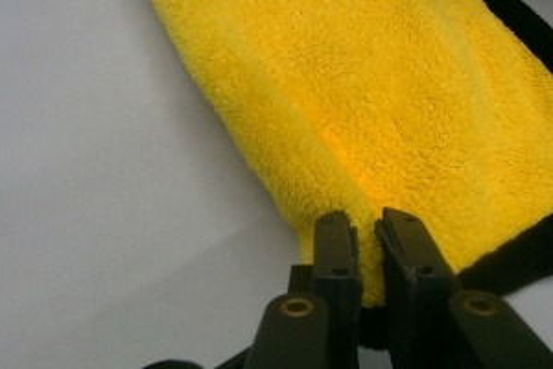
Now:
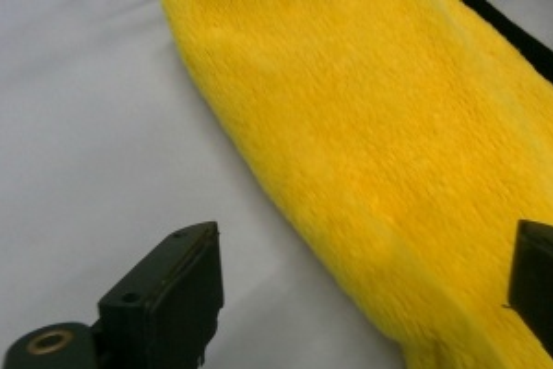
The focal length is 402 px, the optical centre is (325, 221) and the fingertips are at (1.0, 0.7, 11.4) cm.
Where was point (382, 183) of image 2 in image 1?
[305, 93]
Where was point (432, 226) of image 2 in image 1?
[346, 138]
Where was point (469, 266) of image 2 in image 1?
[374, 179]
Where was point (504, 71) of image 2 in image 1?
[455, 7]
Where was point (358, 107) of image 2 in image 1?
[295, 22]
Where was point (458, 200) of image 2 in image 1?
[378, 115]
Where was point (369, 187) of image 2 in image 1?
[291, 94]
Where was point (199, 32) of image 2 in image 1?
out of view
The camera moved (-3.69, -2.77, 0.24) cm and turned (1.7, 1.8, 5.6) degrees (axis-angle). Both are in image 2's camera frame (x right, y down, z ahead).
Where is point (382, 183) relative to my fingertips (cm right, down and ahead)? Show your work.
Match in image 1: (305, 93)
Lens distortion: small
With the camera's turn undone = (305, 93) rotated by (-1.7, -1.8, -5.6) degrees = (281, 109)
Shift in x = 281 - 382 = -101 px
Pixels from centre = 281 - 325 = -44 px
Depth = (focal length * move right - pixels from centre * move ahead) / shift = (402 * (-3.69) - (-44) * 0.24) / (-101) = (-1483.38 - (-10.56)) / (-101) = -1472.82 / (-101) = 14.6 cm
Right of the camera = (x - centre x) * depth / focal length = (382 - 325) * 14.6 / 402 = 2.1 cm
Down from the camera = (y - centre y) * depth / focal length = (183 - 221) * 14.6 / 402 = -1.4 cm
Offset = (right, down, depth) - fingertips = (2.1, -1.4, 14.6) - (1.0, 0.7, 11.4) = (1.1, -2.1, 3.2) cm
Between the fingers? no
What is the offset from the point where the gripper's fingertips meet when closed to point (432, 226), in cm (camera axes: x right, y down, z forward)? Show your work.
Match in image 1: (346, 138)
Lens distortion: small
With the camera's turn undone = (346, 138) rotated by (-1.7, -1.8, -5.6) degrees = (326, 149)
Shift in x = 326 - 432 = -106 px
Pixels from centre = 326 - 325 = 1 px
Depth = (focal length * move right - pixels from centre * move ahead) / shift = (402 * (-3.69) - 1 * 0.24) / (-106) = (-1483.38 - 0.24) / (-106) = -1483.62 / (-106) = 14.0 cm
Right of the camera = (x - centre x) * depth / focal length = (432 - 325) * 14.0 / 402 = 3.7 cm
Down from the camera = (y - centre y) * depth / focal length = (226 - 221) * 14.0 / 402 = 0.2 cm
Offset = (right, down, depth) - fingertips = (3.7, 0.2, 14.0) - (1.0, 0.7, 11.4) = (2.7, -0.5, 2.6) cm
Between the fingers? no
